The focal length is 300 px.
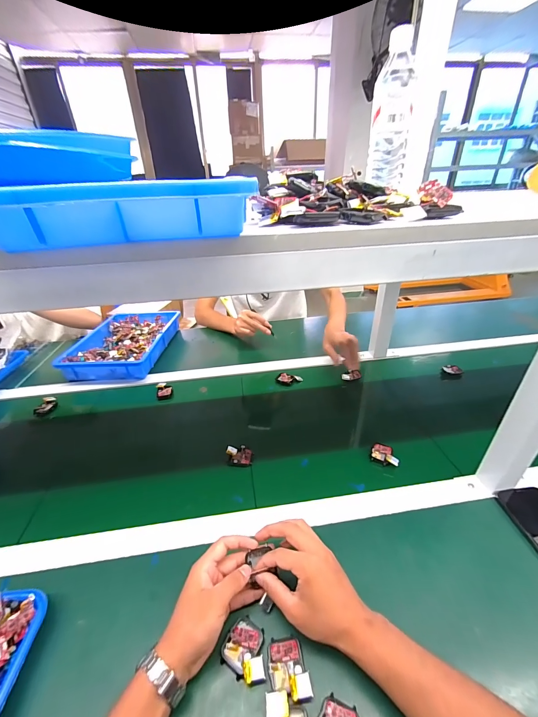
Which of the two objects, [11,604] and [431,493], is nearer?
[11,604]

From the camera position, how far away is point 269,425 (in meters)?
1.168

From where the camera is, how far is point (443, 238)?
313mm

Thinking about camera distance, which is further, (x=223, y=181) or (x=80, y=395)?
(x=80, y=395)

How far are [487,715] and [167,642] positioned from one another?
29.3 cm

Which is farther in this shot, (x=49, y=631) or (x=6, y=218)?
(x=49, y=631)

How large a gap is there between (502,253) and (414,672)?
1.384ft

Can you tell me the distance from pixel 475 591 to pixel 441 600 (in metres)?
0.047

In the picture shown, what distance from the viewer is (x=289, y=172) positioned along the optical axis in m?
0.367

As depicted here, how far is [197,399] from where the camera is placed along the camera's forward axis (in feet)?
2.398

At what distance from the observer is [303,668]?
12.54 inches

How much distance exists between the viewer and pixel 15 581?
0.406 meters

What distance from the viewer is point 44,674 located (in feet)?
1.054

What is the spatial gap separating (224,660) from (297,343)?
37.14 inches

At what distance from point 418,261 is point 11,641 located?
2.015 ft

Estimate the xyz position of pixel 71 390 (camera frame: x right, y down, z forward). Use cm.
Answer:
(-49.0, 8.0, 73.6)

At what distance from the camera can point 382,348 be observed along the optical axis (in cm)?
82.0

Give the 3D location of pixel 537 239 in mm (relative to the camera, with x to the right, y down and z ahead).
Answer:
(284, -126, 314)

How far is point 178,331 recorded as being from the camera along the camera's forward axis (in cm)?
102.1

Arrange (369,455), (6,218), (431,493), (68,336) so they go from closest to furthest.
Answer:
(6,218) → (431,493) → (369,455) → (68,336)

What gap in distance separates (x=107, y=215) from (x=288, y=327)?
0.992 meters

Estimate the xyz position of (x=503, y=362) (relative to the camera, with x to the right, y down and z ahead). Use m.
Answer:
(0.627, 0.010, 0.790)

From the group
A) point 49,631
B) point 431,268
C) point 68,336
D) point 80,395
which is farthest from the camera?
point 68,336
